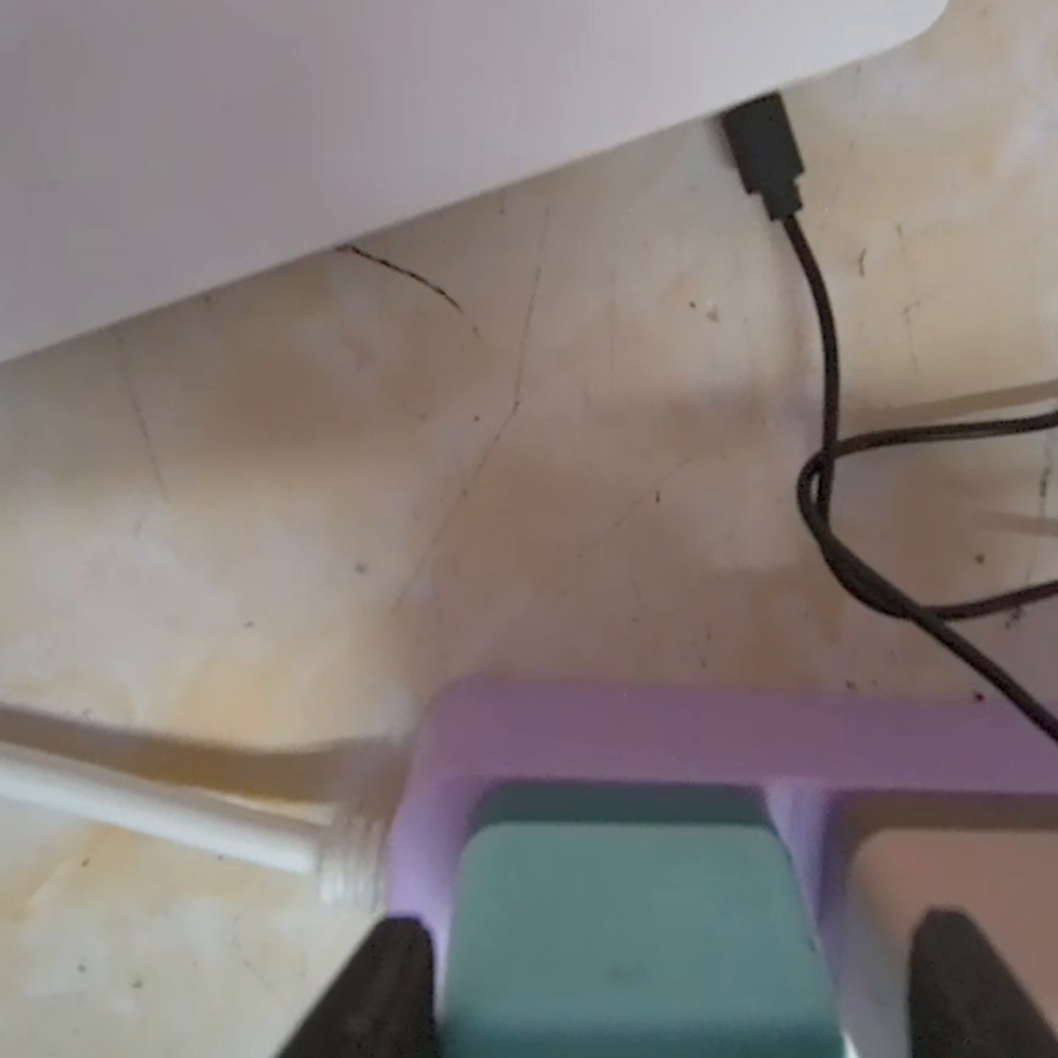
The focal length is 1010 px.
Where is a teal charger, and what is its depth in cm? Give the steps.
Pixel: (638, 980)
Endpoints: (440, 1023), (839, 1031)
Size in pixels = sqrt((839 - 440)**2 + (1031 - 1023)**2) = 399 px
Actual size ~ 3.5 cm
Distance = focal length * actual size / size in pixels = 1010 * 3.5 / 399 = 8.9 cm
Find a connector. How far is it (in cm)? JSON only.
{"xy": [758, 129], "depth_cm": 15.1}
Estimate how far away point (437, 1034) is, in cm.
9.0
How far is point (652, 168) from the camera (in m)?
0.158
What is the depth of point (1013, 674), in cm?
17.3
